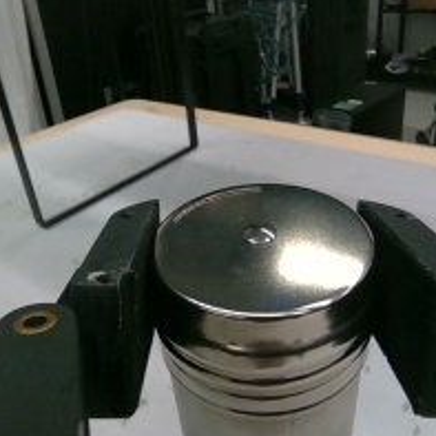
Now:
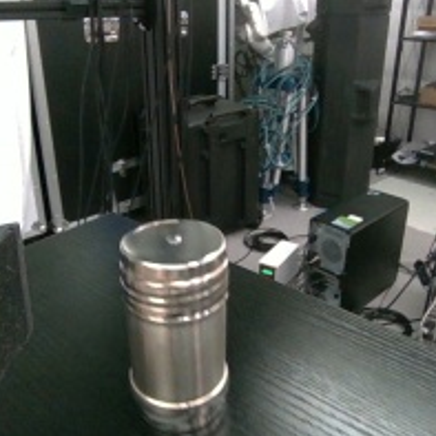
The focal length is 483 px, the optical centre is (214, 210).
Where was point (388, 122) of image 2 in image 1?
[378, 36]
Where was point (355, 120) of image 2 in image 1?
[346, 24]
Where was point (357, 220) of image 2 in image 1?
[357, 103]
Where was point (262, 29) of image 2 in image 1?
out of view
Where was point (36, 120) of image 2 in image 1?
[33, 45]
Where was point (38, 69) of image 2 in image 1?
out of view
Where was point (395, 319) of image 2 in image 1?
hidden
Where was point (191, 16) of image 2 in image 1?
out of view
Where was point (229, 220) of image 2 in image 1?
hidden
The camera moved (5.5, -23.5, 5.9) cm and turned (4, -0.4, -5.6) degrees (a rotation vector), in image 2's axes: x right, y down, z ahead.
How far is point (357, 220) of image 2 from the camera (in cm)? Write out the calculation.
Match in image 1: (357, 103)
Lens distortion: small
Without the rotation = (357, 103) rotated by (-4, 0.4, 5.6) degrees = (367, 152)
Disparity in y = 152 − 220 = -68 px
Pixels from centre = 152 − 210 = -58 px
Depth = (focal length × move down − pixels from centre × move ahead) / disparity = (483 × (-23.5) − (-58) × 5.9) / (-68) = (-11350.5 − (-342.2)) / (-68) = -11008.3 / (-68) = 161.9 cm
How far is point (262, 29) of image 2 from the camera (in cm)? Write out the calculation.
Match in image 1: out of view, so can't triangulate
Estimated depth ≈ 247.3 cm
